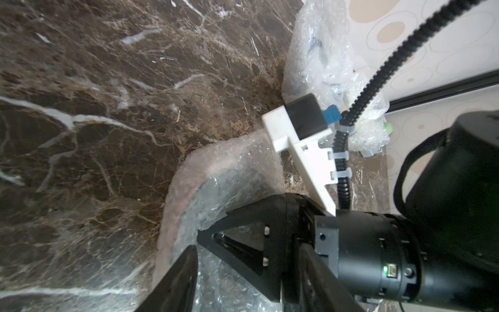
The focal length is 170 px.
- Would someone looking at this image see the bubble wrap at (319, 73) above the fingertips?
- Yes.
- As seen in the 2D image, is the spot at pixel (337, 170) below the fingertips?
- No.
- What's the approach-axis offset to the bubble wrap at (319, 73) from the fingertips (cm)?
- About 18.8 centimeters.
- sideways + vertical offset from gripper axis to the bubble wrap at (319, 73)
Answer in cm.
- It's 9.6 centimeters to the right and 7.5 centimeters up.
